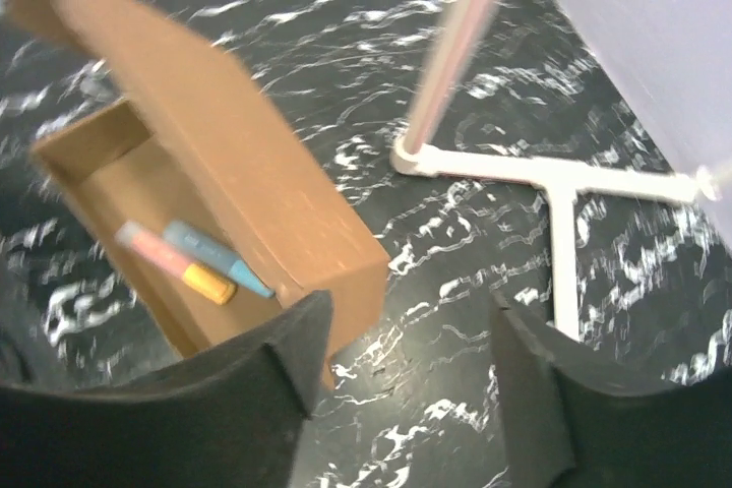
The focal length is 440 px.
- Nudging the orange marker at (134, 238) sideways with fingers on its left side in the camera's view: toward the gripper or away from the gripper?
- Toward the gripper.
- In standard image coordinates, is the x value of the brown corrugated cardboard box at (191, 155) less than half the image width?
- Yes.
